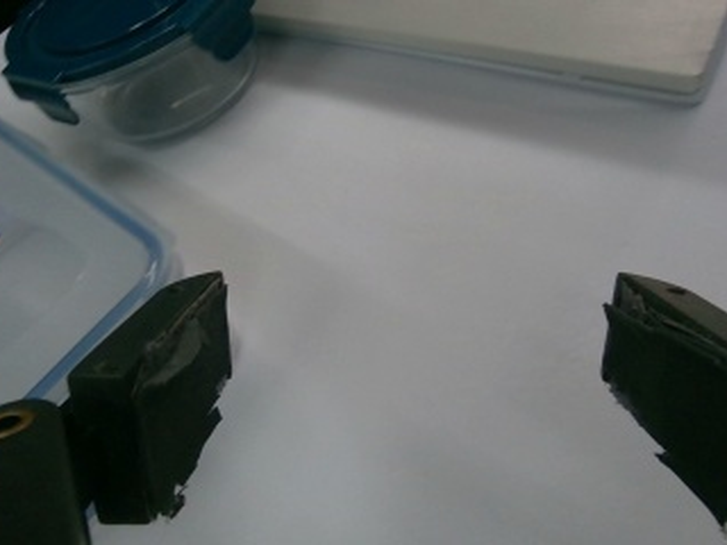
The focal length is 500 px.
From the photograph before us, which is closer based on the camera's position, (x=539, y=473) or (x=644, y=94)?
(x=539, y=473)

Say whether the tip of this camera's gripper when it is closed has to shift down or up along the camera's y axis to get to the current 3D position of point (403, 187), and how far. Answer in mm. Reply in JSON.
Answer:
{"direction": "up", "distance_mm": 48}

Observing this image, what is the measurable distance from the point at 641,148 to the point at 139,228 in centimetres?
21.4

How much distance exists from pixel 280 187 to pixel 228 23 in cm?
9.3

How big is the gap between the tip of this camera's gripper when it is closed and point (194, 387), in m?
0.05

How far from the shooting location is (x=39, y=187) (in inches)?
8.05

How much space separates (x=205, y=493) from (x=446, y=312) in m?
0.12

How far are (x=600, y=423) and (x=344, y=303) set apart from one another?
10.9 cm

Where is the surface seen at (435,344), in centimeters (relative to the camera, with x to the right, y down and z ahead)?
(2.9, 2.9, 19.6)

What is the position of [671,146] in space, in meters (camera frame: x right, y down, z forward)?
(0.138, -0.056, 0.217)

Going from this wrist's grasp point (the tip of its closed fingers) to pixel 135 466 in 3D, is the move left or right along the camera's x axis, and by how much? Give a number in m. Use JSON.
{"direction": "left", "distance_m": 0.042}

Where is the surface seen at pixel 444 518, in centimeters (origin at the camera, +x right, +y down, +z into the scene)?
(2.7, 8.2, 16.3)

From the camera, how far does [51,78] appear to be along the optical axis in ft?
0.84

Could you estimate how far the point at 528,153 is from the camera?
0.23 metres

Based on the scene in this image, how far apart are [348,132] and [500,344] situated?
14.7 centimetres

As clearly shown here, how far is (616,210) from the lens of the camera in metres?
0.21

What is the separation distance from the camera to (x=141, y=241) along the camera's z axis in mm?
176

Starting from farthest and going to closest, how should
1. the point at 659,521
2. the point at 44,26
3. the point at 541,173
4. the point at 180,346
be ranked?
the point at 44,26 → the point at 541,173 → the point at 659,521 → the point at 180,346

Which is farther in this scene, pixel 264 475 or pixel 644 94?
pixel 644 94

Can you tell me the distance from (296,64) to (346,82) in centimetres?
4.5

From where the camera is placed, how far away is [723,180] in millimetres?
202

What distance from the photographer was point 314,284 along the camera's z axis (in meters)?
0.23

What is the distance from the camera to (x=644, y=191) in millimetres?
208

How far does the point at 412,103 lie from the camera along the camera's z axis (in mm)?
273

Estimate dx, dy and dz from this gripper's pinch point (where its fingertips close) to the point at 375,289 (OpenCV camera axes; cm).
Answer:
(-0.6, 0.1, 10.4)

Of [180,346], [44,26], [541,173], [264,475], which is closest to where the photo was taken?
[180,346]
